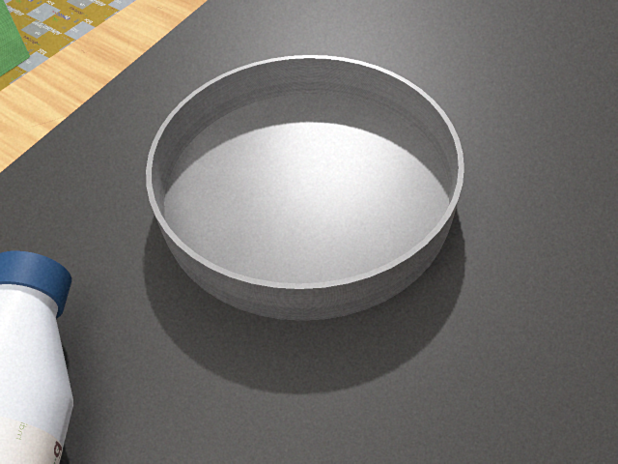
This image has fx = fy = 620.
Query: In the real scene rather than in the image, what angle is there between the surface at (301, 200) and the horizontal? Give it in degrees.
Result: 0
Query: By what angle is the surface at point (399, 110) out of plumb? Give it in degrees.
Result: 4
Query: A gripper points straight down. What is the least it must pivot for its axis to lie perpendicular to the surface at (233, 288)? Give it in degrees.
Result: 89
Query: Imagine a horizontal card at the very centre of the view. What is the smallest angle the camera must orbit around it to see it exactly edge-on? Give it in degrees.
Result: 53
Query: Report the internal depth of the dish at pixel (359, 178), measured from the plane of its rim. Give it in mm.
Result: 22
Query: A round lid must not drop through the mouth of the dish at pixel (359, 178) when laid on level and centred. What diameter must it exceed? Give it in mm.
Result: 133
